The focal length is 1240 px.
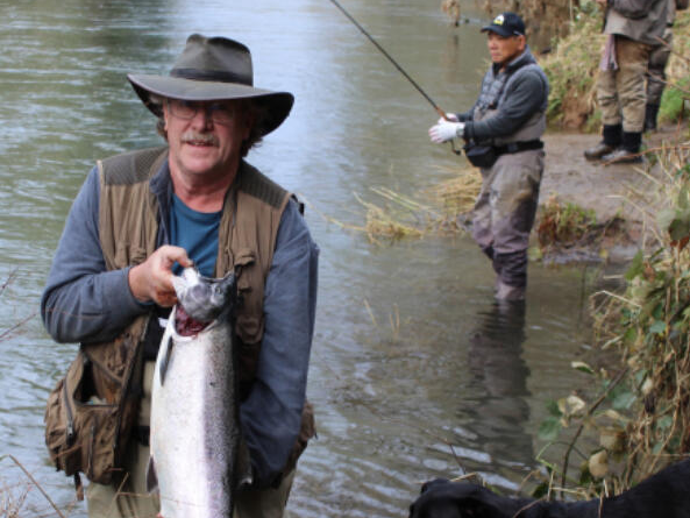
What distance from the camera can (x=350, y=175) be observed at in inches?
490

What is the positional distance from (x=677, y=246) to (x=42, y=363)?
147 inches

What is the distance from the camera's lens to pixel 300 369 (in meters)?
3.10

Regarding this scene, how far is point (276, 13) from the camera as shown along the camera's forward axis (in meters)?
27.7

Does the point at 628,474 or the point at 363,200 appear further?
the point at 363,200

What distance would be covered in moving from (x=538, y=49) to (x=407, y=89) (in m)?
2.34

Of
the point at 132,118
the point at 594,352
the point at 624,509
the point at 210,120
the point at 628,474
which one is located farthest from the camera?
the point at 132,118

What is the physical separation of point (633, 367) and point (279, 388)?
2925 millimetres

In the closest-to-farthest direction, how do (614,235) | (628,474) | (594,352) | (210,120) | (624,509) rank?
1. (210,120)
2. (624,509)
3. (628,474)
4. (594,352)
5. (614,235)

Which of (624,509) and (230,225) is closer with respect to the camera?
(230,225)

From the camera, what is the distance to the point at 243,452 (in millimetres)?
2982

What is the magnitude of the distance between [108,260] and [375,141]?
36.3 ft

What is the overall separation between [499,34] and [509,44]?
0.09 meters

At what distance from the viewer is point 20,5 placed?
2834cm

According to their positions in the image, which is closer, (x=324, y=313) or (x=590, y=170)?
(x=324, y=313)

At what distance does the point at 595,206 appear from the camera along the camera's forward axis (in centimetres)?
1017

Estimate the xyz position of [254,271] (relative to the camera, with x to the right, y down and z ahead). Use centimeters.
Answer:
(-23, 3, 309)

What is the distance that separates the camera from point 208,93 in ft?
9.79

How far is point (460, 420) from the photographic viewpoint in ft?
21.6

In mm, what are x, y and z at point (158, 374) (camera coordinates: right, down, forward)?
(-428, 265, 2832)

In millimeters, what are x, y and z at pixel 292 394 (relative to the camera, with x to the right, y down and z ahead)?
(-130, 335, 3084)

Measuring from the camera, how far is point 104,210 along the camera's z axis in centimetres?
313

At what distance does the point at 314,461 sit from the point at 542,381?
168 centimetres
